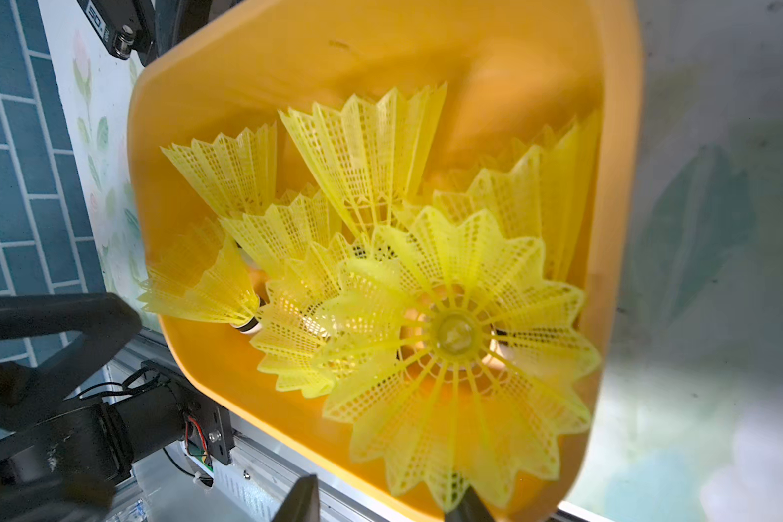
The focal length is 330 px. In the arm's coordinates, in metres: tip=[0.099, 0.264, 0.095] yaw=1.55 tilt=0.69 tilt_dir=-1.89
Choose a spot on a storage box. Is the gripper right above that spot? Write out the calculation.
Storage box: at (355, 35)
Where the gripper would land: (483, 368)
Offset right in the image ≈ -0.044 m
Offset up in the image ≈ 0.125 m
Image right, in the arm's axes = (cos(yaw), sin(yaw)) = (cos(1.55), sin(1.55)) = (0.021, 1.000)
Image up, in the arm's axes = (-sin(yaw), cos(yaw)) = (-1.000, 0.021)
Move = offset right * image right + offset up * image up = -0.044 * (0.021, 1.000) + 0.125 * (-1.000, 0.021) = (-0.126, -0.041) m
Goal = tip + move = (0.099, 0.264) + (-0.126, -0.041) = (-0.027, 0.223) m
Length of the move = sqrt((-0.126)^2 + (-0.041)^2) = 0.133 m
Lined up (within 0.02 m)? 0.133 >= 0.02, so no
